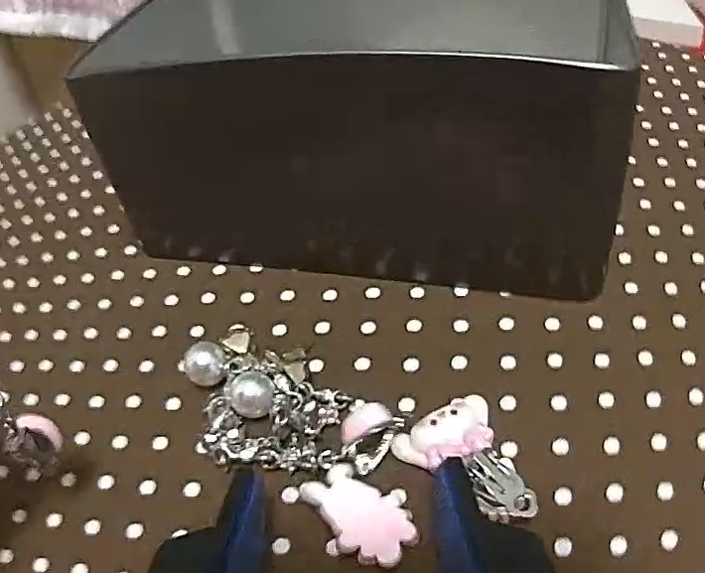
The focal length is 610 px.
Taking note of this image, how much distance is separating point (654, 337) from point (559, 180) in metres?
0.05

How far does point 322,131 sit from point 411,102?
2.3 cm

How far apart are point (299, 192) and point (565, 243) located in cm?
6.8

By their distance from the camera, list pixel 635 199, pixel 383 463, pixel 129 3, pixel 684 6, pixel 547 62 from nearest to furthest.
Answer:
1. pixel 547 62
2. pixel 383 463
3. pixel 635 199
4. pixel 129 3
5. pixel 684 6

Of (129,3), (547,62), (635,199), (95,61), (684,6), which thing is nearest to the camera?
(547,62)

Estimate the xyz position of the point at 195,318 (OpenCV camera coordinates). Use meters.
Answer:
(-0.045, 0.009, 0.171)

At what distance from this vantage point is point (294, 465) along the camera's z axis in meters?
0.13

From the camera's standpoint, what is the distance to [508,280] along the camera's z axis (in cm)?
15.8

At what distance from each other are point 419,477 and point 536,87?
0.282 feet

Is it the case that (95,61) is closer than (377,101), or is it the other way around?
(377,101)

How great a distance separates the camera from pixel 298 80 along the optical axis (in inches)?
5.11

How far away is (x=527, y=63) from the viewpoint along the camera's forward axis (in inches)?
4.43

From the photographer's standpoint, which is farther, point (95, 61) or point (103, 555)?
point (95, 61)

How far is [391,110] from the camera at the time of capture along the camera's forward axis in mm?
130

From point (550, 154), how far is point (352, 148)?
45 mm

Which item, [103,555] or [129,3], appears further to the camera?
[129,3]

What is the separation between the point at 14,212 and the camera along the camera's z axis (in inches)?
8.99

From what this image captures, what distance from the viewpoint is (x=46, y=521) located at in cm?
13.1

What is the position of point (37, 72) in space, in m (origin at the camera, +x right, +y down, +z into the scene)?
(-0.496, -0.349, 0.844)

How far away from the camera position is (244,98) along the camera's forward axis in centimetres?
13.7

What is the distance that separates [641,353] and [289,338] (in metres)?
0.09

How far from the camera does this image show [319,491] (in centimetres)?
12.4

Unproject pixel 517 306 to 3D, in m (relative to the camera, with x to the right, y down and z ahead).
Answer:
(0.044, 0.005, 0.158)
